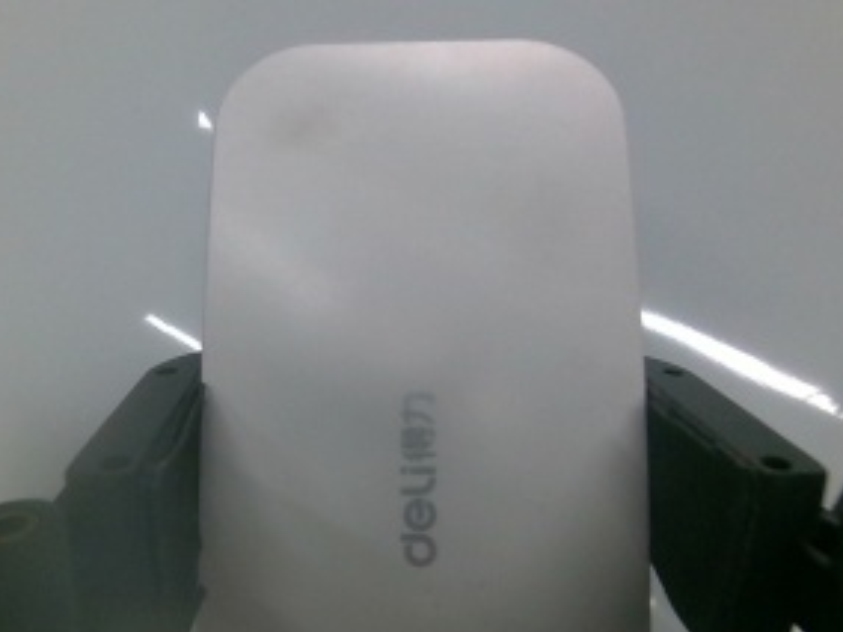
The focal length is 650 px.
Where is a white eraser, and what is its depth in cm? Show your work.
Location: (425, 568)
Edge pixels: (206, 376), (642, 376)
Apparent size = 642 - 206 = 436 px
True size: about 5.9 cm
Depth = focal length * true size / apparent size = 650 * 5.9 / 436 = 8.8 cm
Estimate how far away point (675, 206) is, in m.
0.15
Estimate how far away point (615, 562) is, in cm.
8.3
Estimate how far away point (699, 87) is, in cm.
15.5
